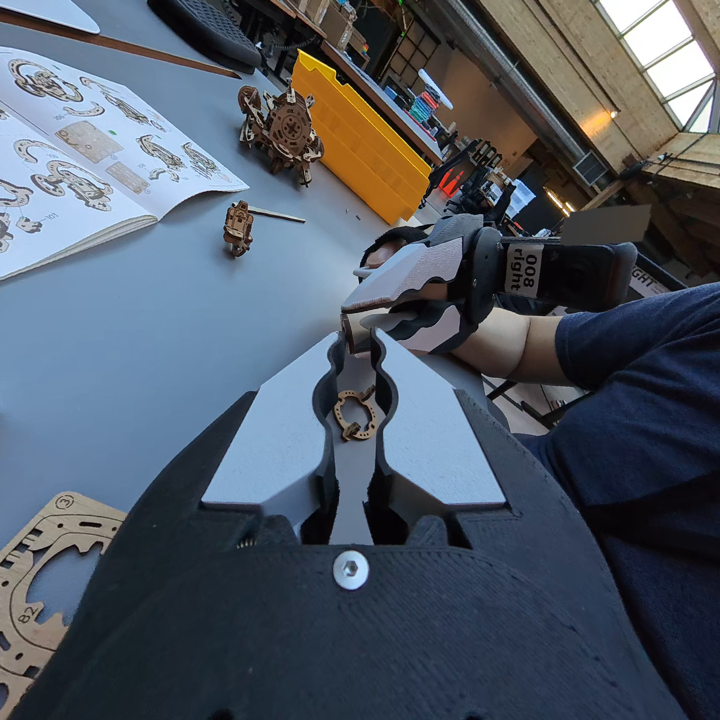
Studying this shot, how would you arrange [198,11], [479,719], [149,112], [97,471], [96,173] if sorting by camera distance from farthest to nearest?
1. [198,11]
2. [149,112]
3. [96,173]
4. [97,471]
5. [479,719]

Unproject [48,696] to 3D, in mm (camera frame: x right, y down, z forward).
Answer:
(-43, 46, 41)

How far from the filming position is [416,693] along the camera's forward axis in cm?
3.8

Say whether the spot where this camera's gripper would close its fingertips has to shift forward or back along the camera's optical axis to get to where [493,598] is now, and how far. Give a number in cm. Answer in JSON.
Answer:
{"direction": "back", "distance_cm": 10.6}

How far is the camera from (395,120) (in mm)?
1485

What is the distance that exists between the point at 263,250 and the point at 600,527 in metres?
0.385

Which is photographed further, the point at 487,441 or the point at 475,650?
the point at 487,441

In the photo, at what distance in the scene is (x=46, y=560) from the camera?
100mm

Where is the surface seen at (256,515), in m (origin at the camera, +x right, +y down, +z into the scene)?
(-0.022, 0.032, 0.063)

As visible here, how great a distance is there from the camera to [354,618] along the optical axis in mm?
45

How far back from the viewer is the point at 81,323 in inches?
5.94

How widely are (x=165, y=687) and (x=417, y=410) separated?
0.070 meters

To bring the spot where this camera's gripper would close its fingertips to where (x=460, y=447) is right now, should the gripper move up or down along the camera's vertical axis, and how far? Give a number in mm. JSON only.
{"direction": "down", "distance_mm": 36}

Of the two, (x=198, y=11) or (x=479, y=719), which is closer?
(x=479, y=719)

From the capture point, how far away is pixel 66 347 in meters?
0.141

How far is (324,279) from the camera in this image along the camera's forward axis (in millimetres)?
320

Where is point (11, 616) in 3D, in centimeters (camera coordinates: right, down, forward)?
(-10.4, 7.7, 9.0)

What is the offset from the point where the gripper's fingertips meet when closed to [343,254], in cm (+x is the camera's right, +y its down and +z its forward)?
(-2.0, -12.0, 23.3)

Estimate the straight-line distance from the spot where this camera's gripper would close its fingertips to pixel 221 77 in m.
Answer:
0.592

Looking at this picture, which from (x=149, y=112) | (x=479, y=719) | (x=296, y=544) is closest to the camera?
(x=479, y=719)

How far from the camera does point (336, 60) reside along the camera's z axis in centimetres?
139.9

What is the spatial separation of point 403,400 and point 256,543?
52 mm

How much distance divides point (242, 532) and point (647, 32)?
27.176 feet

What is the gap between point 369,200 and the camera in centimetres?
56.9

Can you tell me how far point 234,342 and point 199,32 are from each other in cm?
59.4

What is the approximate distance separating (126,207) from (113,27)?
356 millimetres
